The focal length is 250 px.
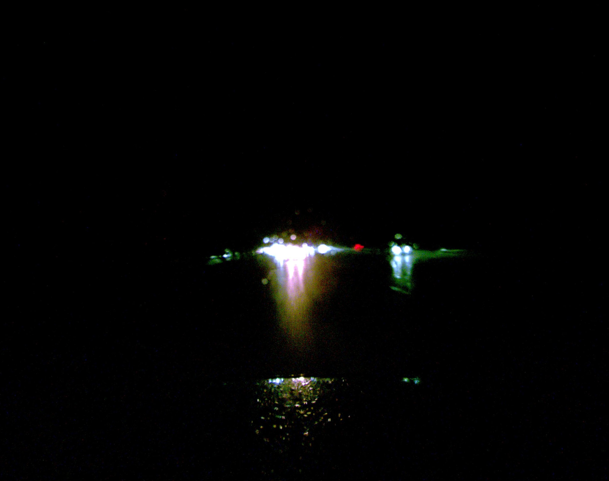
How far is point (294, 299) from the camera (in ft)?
26.1

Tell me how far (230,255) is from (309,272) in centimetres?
1796

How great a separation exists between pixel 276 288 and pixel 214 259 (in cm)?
1429

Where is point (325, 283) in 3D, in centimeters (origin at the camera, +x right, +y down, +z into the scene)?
(93, 185, 1091)

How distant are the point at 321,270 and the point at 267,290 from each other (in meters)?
7.09

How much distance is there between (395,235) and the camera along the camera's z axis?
2.81 m

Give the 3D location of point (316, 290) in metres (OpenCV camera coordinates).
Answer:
(0.45, 1.84, 9.34)

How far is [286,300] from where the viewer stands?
7.92 meters

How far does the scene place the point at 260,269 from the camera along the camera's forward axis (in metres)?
20.2

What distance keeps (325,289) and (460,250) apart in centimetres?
2047

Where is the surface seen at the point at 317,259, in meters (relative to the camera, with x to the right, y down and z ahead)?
(1.43, 2.11, 28.97)

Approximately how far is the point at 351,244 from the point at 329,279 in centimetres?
935

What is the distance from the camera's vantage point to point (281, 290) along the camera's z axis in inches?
385

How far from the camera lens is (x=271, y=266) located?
22.0 metres

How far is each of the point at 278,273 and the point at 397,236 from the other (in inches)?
532

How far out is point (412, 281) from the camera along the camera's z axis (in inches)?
407

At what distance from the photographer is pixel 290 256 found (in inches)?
1264

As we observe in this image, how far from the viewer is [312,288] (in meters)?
9.88
